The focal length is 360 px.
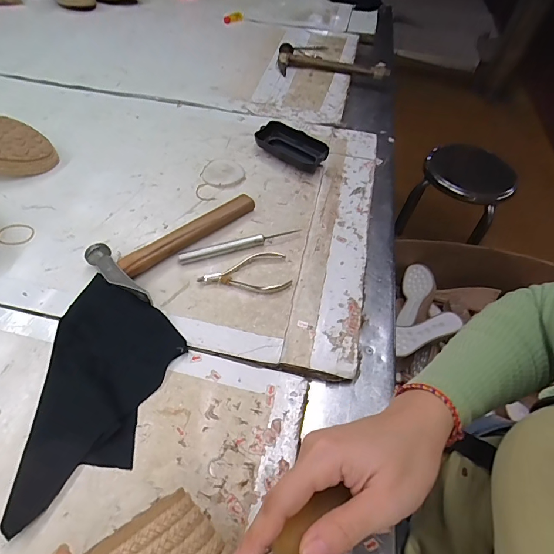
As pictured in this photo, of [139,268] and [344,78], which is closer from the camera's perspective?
[139,268]

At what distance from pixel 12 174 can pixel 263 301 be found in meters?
0.393

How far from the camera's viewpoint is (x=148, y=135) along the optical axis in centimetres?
57.1

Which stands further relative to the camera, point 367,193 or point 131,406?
point 367,193

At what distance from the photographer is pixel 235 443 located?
0.985 feet

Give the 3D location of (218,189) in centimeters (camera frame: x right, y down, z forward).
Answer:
(-8.0, -12.0, 49.4)

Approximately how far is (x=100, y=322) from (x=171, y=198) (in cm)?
20.5

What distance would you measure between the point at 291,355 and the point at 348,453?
0.141 m

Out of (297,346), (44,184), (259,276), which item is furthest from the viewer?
(44,184)

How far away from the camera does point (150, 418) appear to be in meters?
0.307

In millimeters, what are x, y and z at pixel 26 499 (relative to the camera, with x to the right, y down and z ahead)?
(-183, 162, 262)

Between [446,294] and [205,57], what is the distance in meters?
0.849

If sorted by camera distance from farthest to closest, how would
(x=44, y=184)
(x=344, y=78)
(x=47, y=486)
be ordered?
(x=344, y=78) → (x=44, y=184) → (x=47, y=486)

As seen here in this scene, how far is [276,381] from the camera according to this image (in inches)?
13.28

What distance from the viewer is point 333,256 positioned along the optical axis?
1.417 ft

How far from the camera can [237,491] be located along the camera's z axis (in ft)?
0.915

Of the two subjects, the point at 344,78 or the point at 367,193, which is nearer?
the point at 367,193

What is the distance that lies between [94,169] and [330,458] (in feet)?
1.629

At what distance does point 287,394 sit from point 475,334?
17.2cm

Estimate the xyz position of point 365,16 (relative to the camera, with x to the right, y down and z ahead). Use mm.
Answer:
(235, -689, 953)

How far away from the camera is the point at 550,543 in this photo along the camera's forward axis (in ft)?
0.616

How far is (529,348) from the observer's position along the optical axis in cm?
29.7

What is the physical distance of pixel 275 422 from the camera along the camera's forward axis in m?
0.314
